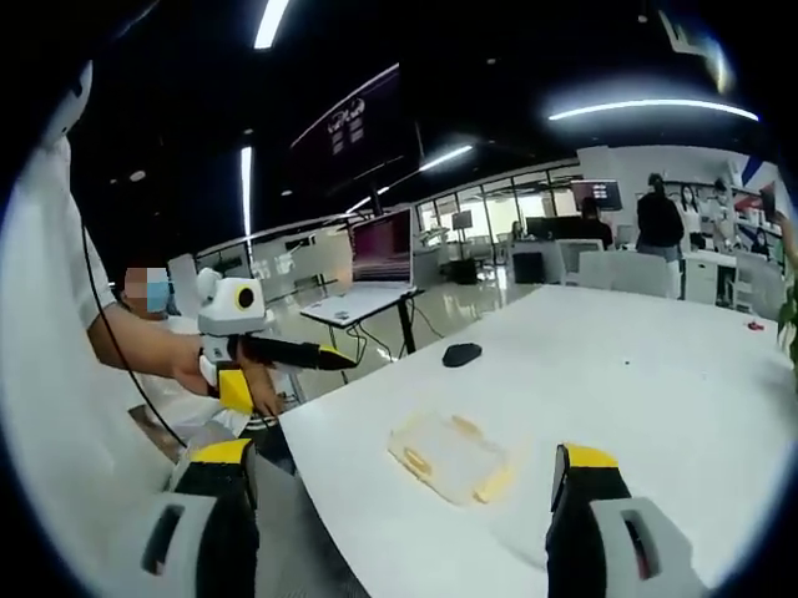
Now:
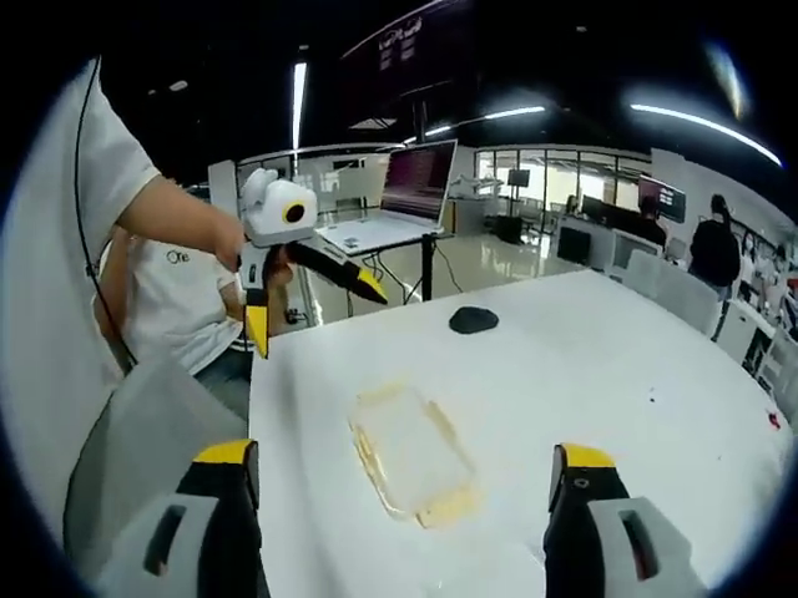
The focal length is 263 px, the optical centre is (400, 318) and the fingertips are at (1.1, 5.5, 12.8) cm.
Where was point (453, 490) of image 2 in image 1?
[495, 470]
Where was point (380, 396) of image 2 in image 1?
[410, 425]
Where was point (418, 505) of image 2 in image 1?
[472, 489]
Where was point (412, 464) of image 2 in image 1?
[454, 463]
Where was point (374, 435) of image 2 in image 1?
[416, 453]
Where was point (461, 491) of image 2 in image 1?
[502, 469]
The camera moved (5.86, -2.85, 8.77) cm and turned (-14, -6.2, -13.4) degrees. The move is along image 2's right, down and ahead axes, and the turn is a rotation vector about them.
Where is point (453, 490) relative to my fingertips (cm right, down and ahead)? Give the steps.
In image 1: (495, 470)
Lens distortion: large, but it mostly cancels out here
With the camera's turn undone = (495, 470) rotated by (14, 6.2, 13.4) degrees = (487, 417)
Shift in y = 417 - 490 = -73 px
Pixels from centre = 417 - 318 = 99 px
Depth = (focal length * move down - pixels from centre * move ahead) / shift = (263 * (-2.85) - 99 * 8.77) / (-73) = (-749.55 - 868.23) / (-73) = -1617.78 / (-73) = 22.2 cm
Right of the camera ~ 5.4 cm
Down from the camera ~ 17.5 cm
From the fingertips = (right, down, depth) - fingertips = (5.4, 17.5, 22.2) - (1.1, 5.5, 12.8) = (4.3, 12.0, 9.4) cm
Is that point where the fingertips would close? no
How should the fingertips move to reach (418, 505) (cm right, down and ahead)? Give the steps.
In image 1: (472, 489)
Lens distortion: large, but it mostly cancels out here
With the camera's turn undone = (472, 489) rotated by (14, 6.2, 13.4) degrees = (461, 426)
Shift in y = 426 - 505 = -79 px
Pixels from centre = 426 - 318 = 108 px
Depth = (focal length * move down - pixels from centre * move ahead) / shift = (263 * (-2.85) - 108 * 8.77) / (-79) = (-749.55 - 947.16) / (-79) = -1696.71 / (-79) = 21.5 cm
Right of the camera ~ 1.8 cm
Down from the camera ~ 18.8 cm
From the fingertips = (right, down, depth) - fingertips = (1.8, 18.8, 21.5) - (1.1, 5.5, 12.8) = (0.7, 13.3, 8.7) cm
Is that point where the fingertips would close? no
